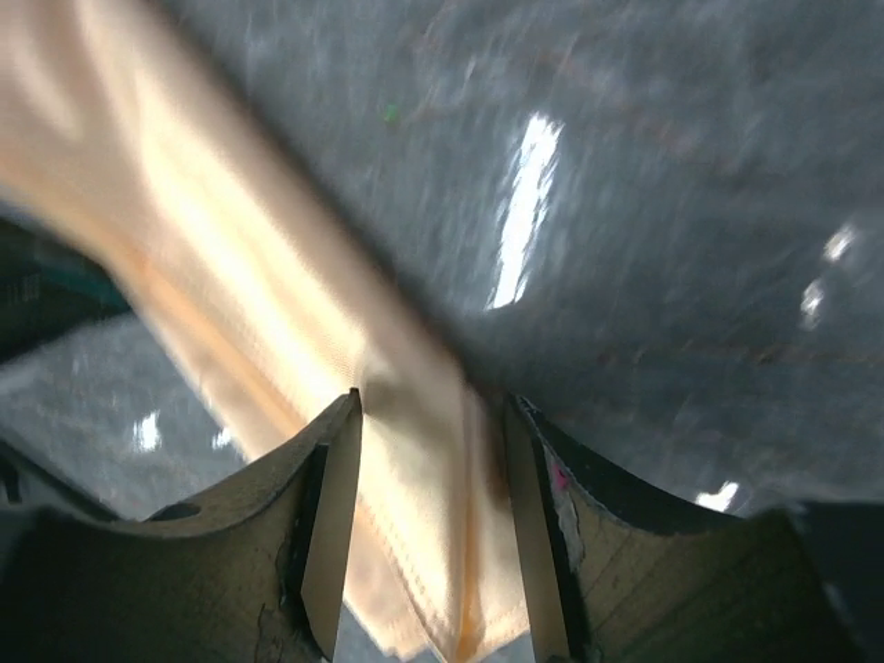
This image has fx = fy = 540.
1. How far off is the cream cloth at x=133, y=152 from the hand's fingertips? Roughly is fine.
144 mm
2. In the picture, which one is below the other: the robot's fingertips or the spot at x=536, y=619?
the spot at x=536, y=619
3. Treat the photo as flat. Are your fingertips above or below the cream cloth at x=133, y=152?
below
